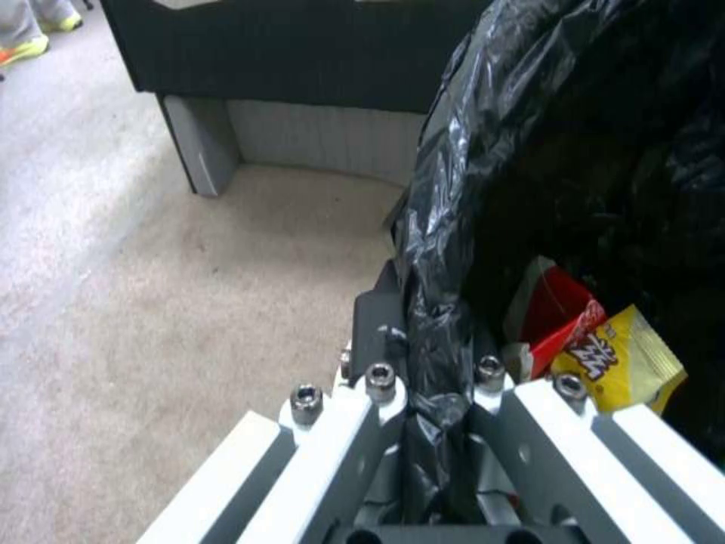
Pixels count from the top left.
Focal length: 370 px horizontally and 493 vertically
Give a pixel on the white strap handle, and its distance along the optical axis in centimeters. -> white strap handle not visible
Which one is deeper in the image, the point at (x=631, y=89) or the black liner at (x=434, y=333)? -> the point at (x=631, y=89)
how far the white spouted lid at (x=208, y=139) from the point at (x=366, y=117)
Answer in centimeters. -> not in the image
